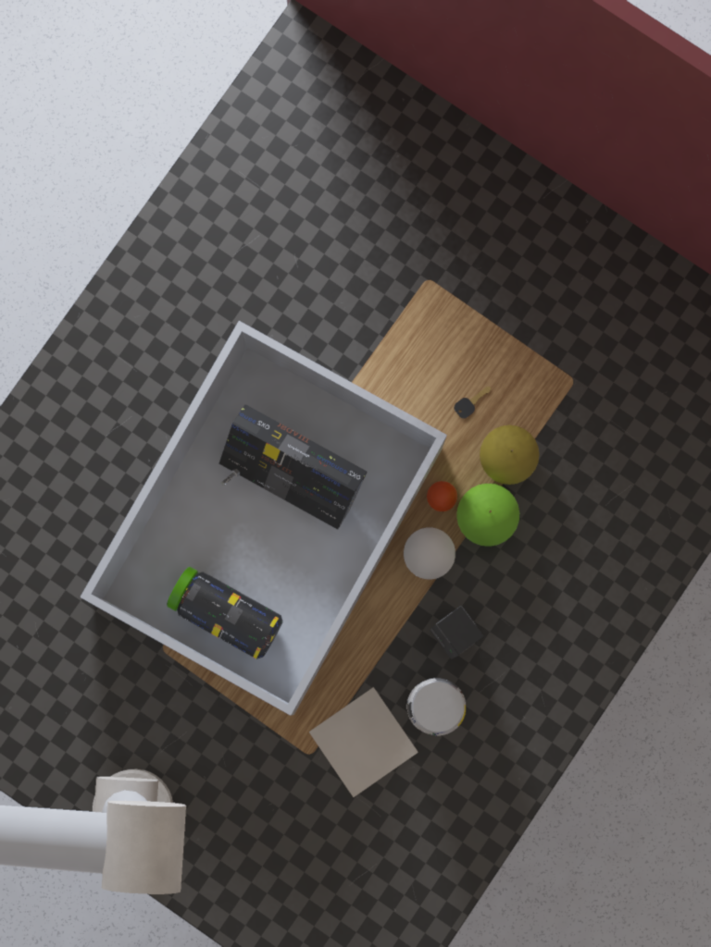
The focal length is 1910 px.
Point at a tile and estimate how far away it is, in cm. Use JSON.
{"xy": [363, 742], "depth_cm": 246.5}
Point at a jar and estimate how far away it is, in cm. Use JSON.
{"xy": [436, 707], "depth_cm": 235.3}
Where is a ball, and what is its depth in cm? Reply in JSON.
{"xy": [429, 553], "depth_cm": 243.0}
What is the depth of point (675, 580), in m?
2.49
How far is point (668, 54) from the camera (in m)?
1.98
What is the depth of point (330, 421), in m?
2.52
